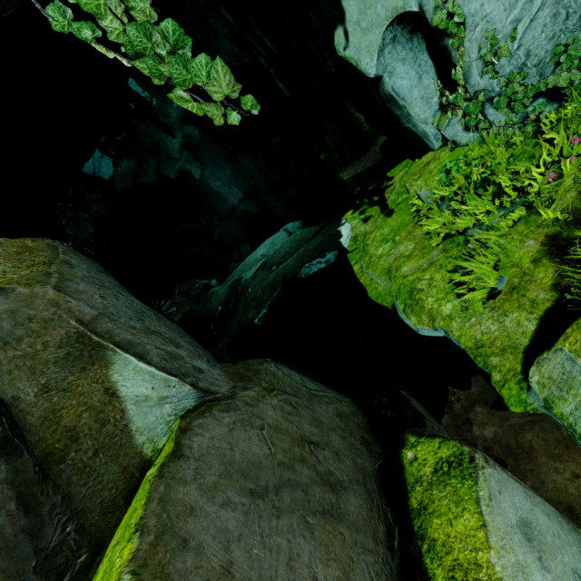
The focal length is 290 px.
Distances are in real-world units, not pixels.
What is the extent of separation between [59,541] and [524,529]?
2.43 metres

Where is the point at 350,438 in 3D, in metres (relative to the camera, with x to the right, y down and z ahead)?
(0.55, 1.35, 2.64)

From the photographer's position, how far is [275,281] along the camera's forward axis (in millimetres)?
10422

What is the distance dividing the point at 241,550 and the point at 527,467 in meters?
2.60

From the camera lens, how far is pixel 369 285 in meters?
6.37

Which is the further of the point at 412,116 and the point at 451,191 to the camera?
the point at 412,116

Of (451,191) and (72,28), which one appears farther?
(451,191)

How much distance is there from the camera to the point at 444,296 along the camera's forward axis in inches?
169

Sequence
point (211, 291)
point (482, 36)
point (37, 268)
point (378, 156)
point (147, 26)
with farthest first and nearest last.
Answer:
point (378, 156), point (211, 291), point (482, 36), point (37, 268), point (147, 26)

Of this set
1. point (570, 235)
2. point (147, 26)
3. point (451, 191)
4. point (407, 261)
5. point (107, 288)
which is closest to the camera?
point (147, 26)

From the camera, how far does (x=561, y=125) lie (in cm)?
338

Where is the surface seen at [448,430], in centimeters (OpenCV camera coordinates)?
(186, 164, 340)

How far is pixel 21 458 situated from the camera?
4.81 ft

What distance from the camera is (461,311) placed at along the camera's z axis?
12.1ft

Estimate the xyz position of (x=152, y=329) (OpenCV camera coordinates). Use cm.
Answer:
(-110, 32, 233)

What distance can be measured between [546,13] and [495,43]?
49 cm

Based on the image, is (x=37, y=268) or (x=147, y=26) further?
(x=37, y=268)

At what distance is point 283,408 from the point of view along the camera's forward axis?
2369 millimetres

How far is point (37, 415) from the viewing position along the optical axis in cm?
160

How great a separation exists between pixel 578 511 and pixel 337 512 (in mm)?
1792

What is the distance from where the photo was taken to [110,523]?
4.86 feet

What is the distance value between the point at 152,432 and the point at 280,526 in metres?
0.88

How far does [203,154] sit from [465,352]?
71.0 feet
